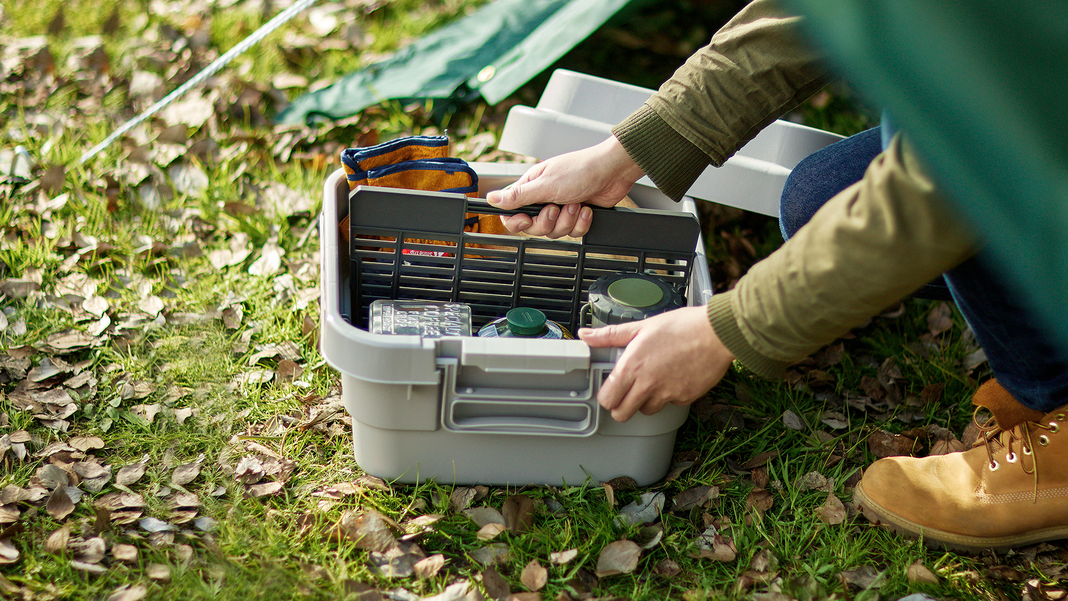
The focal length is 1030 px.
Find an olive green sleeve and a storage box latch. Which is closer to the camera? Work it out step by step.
Olive green sleeve: pixel (842, 266), depth ≈ 88.9 cm
Storage box latch: pixel (520, 387), depth ≈ 109.4 cm
Depths: 88.9 < 109.4
Closer to the camera: olive green sleeve
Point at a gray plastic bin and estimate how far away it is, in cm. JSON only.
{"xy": [489, 374], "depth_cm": 108.2}
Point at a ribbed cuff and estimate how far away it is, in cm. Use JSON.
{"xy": [661, 152], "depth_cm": 119.7}
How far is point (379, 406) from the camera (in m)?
1.092
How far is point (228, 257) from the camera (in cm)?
154.8
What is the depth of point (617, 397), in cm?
105.7
